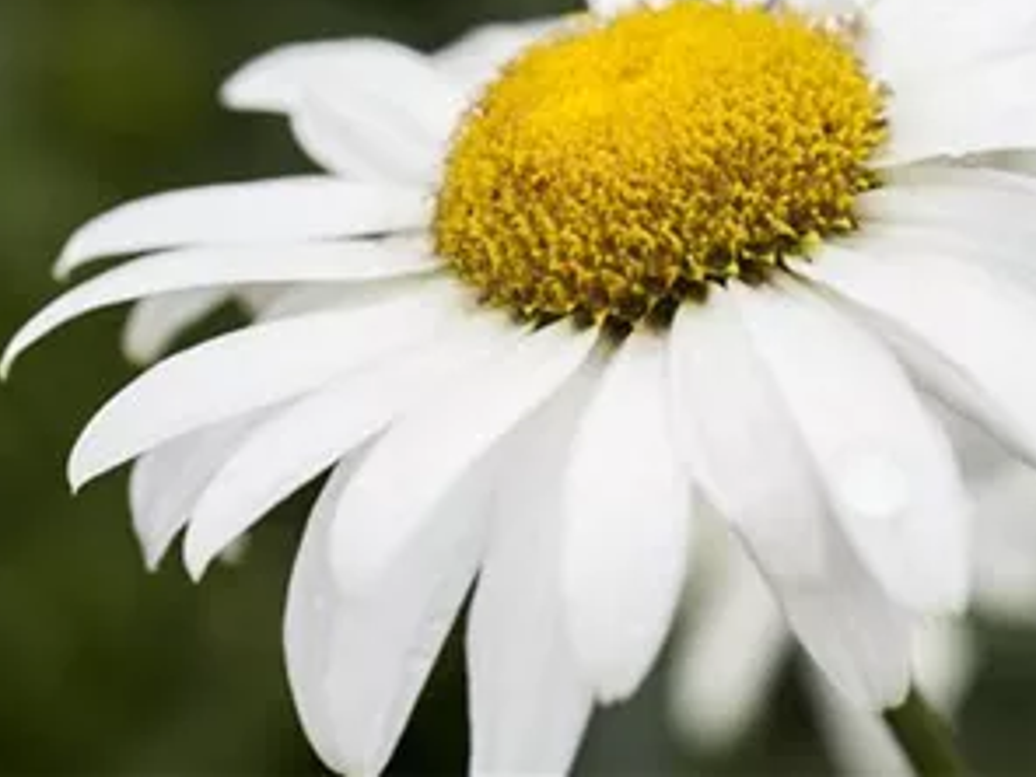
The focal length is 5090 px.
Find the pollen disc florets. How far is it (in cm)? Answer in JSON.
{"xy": [656, 159], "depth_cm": 27.0}
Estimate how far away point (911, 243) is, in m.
0.265
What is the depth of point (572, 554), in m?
0.247
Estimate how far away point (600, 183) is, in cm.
27.0
